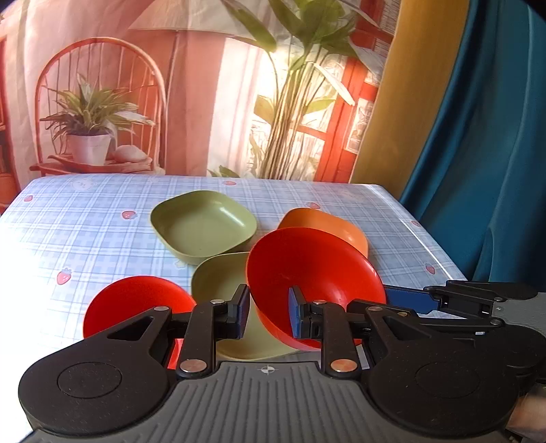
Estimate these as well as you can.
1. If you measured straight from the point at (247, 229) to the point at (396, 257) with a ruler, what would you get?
28.0 centimeters
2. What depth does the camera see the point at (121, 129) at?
51.9 centimeters
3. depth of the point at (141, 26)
37.6 centimeters
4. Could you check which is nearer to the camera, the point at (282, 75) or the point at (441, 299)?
the point at (441, 299)
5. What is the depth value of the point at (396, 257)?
43.9 centimeters
